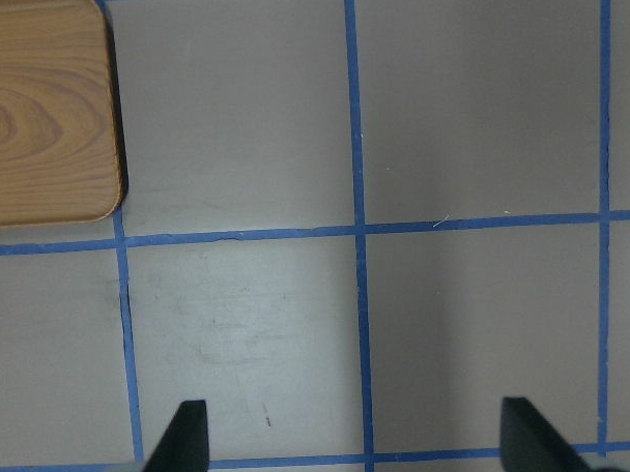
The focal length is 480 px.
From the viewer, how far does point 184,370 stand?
498 millimetres

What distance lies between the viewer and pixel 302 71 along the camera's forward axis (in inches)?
18.40

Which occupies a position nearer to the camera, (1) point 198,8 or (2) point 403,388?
(1) point 198,8

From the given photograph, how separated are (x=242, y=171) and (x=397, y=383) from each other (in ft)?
0.88

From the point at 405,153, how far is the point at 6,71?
40.2 cm

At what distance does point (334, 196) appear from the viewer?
0.48 m

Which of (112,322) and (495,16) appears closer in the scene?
(495,16)

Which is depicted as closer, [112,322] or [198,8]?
[198,8]

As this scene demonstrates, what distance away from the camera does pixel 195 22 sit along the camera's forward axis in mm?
465

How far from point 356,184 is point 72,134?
0.942ft

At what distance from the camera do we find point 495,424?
1.629ft

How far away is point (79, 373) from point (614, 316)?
1.816 feet

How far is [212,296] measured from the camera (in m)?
0.49

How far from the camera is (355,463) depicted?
503 mm

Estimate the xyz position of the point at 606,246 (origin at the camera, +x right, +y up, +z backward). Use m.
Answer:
(0.291, -0.011, -0.477)

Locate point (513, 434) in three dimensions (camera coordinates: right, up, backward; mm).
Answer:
(57, -57, -137)

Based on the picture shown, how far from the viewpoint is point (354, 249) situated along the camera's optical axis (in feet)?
1.58

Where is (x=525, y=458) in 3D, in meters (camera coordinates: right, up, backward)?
(0.057, -0.060, -0.129)

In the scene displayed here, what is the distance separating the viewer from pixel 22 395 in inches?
19.82

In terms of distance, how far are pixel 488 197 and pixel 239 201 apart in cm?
24.7

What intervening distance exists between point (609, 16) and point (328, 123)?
0.944ft
